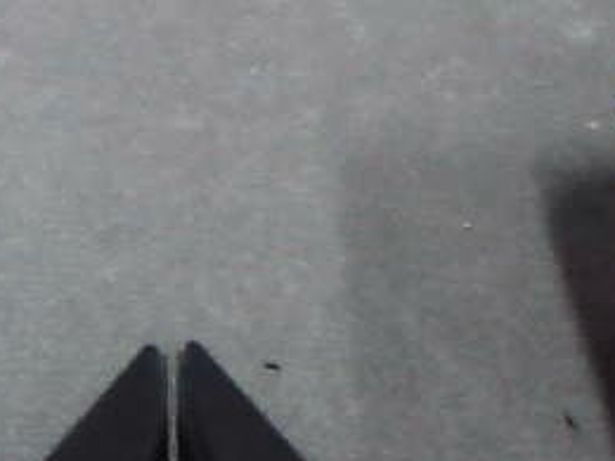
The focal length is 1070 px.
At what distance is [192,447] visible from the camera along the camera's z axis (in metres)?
0.103

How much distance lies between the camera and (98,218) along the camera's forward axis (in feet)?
1.024

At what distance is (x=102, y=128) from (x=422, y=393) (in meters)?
0.133

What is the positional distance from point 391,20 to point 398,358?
0.580 ft

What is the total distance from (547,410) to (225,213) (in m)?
0.104

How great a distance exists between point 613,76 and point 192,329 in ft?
0.704

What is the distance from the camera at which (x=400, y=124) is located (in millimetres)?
374

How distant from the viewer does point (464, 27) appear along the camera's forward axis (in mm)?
432

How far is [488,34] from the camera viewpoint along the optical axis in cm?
42.9

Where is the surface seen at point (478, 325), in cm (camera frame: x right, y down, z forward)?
(4.7, 2.5, 30.8)

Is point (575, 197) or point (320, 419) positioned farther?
point (575, 197)

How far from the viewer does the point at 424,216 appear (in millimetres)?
339

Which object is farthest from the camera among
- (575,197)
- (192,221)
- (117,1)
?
(117,1)

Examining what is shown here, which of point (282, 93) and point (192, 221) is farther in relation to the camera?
point (282, 93)

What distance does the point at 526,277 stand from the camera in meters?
0.326

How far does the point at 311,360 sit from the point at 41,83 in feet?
0.466

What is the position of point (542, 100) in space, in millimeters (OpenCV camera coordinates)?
(85, -48, 400)

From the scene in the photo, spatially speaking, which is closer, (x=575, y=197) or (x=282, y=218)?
(x=282, y=218)

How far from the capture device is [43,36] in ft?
1.238

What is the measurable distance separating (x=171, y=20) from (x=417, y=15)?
0.101 m

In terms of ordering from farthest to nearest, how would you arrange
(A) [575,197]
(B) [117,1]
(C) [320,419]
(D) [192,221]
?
(B) [117,1]
(A) [575,197]
(D) [192,221]
(C) [320,419]

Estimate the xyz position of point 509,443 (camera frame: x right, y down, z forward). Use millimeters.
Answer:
(49, 51, 279)

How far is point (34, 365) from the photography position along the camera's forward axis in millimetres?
268
